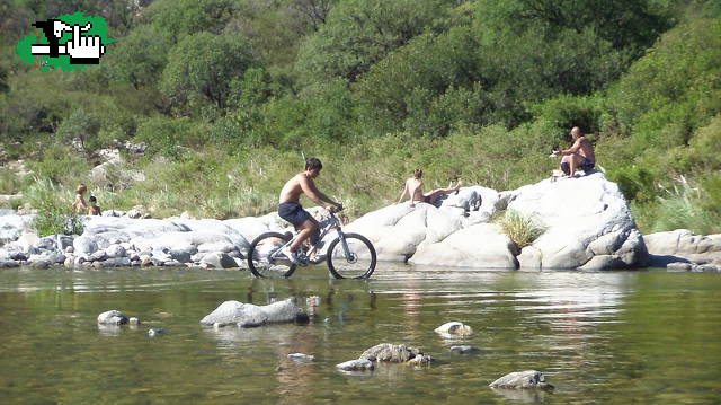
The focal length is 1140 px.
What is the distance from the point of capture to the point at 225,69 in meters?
73.4

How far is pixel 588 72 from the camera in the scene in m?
46.9

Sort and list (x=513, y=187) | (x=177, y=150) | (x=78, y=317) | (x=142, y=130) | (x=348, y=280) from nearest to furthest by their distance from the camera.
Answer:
(x=78, y=317) → (x=348, y=280) → (x=513, y=187) → (x=177, y=150) → (x=142, y=130)

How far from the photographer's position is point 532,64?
46.5m

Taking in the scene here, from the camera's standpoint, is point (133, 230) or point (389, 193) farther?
point (389, 193)

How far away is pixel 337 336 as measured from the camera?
1133 centimetres

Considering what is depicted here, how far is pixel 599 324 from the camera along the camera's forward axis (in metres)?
12.3

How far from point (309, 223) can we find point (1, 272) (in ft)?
21.9

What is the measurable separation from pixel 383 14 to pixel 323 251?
1586 inches

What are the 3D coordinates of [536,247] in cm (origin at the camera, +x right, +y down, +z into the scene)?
(358, 91, 2314)

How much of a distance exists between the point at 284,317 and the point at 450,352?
2727 mm

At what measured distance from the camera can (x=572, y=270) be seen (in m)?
21.9

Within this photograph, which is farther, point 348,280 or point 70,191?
point 70,191

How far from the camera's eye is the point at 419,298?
1549 cm

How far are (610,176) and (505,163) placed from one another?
20.8 feet

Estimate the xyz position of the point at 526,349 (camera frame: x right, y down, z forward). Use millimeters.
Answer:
(1518, 1338, 10422)

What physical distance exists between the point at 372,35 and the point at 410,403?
2282 inches

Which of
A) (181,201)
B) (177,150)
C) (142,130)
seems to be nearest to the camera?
(181,201)

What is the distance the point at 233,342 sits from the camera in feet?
35.8

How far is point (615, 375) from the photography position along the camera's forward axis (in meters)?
8.95

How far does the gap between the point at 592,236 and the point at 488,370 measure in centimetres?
1392

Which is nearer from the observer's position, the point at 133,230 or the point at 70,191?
the point at 133,230

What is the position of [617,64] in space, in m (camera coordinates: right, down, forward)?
(10.55, -5.63, 46.78)
